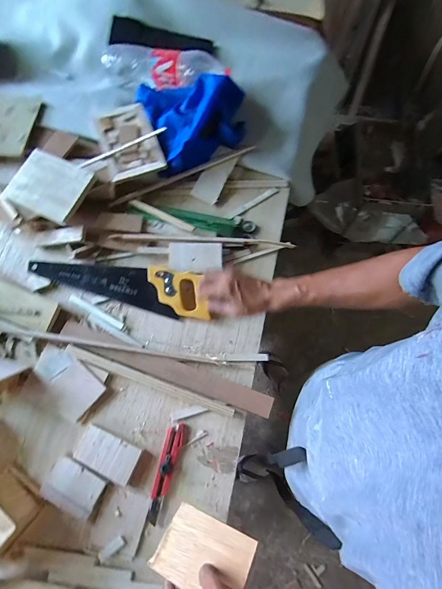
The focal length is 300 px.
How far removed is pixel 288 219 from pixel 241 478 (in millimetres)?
1213

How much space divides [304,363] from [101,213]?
3.663ft

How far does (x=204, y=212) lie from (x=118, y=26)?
56.9 cm

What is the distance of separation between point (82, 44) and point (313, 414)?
1.054 m

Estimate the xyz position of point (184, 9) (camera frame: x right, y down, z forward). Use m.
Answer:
(-0.103, -0.817, 0.897)

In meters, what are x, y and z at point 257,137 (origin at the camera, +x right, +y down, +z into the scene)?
(0.098, -0.415, 0.812)

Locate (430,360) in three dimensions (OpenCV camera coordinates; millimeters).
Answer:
(166, 53, 232)

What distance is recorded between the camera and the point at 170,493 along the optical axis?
0.544m

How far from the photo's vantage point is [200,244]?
66.1 cm

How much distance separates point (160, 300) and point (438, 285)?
0.489m

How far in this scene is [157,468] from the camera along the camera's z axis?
552 millimetres

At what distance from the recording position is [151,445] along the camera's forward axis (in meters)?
0.570

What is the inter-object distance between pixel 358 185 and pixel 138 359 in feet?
4.381

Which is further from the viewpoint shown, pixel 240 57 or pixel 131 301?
pixel 240 57

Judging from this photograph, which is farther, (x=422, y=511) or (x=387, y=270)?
(x=387, y=270)

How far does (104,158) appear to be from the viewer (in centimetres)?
71.5

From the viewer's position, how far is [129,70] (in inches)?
31.06

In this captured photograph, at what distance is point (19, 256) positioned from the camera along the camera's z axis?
70.9cm

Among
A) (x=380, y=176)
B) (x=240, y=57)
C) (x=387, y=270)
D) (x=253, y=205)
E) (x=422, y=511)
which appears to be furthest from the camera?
(x=380, y=176)

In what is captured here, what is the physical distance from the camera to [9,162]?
2.356 feet

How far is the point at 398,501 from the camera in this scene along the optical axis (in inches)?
8.64

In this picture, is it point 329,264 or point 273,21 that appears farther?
point 329,264

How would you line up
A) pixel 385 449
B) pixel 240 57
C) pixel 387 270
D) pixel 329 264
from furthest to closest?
pixel 329 264
pixel 240 57
pixel 387 270
pixel 385 449
